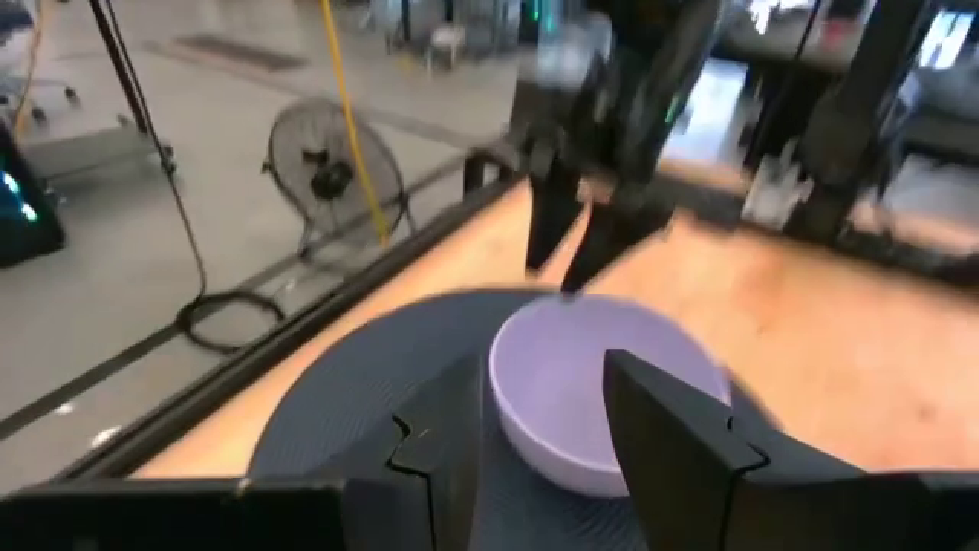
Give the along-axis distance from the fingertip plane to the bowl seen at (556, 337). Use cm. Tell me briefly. Around 24.0 centimetres to go.
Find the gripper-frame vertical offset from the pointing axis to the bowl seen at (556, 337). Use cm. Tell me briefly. It's 11.2 centimetres down in the gripper's frame.
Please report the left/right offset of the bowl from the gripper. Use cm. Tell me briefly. My estimate is 3.6 centimetres right.
